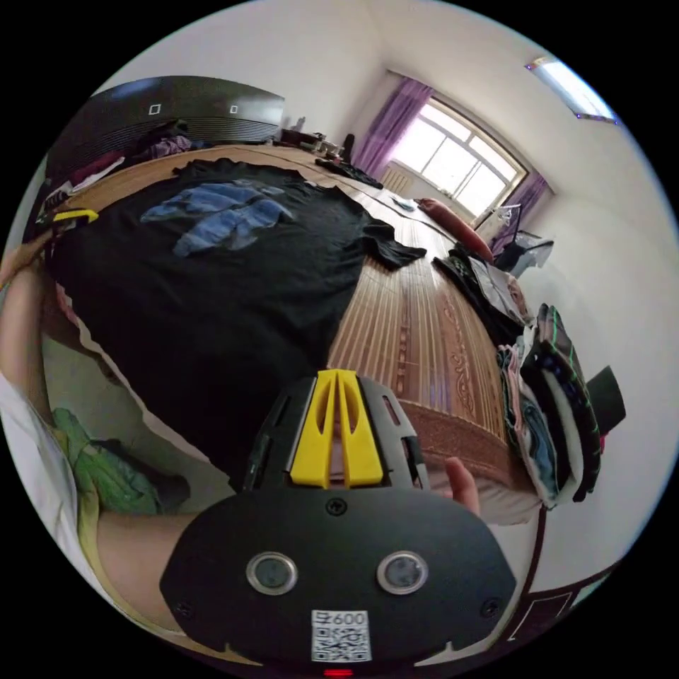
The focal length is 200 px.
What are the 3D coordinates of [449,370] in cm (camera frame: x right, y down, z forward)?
(19.3, 4.0, 31.1)

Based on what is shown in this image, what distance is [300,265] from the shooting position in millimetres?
362

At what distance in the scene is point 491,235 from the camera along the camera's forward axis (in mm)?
2912

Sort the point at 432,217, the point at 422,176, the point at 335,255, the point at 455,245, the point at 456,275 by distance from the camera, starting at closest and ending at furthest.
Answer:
1. the point at 335,255
2. the point at 456,275
3. the point at 455,245
4. the point at 432,217
5. the point at 422,176

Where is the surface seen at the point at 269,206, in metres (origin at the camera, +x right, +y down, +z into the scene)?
(-0.185, -0.384, 0.443)

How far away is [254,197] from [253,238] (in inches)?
8.75

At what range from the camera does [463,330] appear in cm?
41.5

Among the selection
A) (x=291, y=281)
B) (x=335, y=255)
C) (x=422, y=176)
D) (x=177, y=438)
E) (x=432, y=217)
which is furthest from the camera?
(x=422, y=176)

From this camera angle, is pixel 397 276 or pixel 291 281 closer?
pixel 291 281

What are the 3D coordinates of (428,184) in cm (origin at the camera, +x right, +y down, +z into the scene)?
(219.0, -394.2, 354.4)

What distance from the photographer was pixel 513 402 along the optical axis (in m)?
0.33

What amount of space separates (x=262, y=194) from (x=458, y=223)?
1.68m

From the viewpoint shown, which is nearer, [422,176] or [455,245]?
[455,245]

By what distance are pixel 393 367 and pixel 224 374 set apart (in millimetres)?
236

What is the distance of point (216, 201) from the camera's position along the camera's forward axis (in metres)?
0.38

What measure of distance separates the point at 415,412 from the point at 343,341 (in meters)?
0.14

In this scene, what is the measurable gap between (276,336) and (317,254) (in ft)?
0.81

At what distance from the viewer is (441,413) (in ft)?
0.83

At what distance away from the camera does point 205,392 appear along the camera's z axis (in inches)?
7.64

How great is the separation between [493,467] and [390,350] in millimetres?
266

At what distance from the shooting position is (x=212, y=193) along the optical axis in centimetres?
39.3

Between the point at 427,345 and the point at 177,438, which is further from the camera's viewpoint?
the point at 427,345

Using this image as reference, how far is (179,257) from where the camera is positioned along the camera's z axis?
256 millimetres
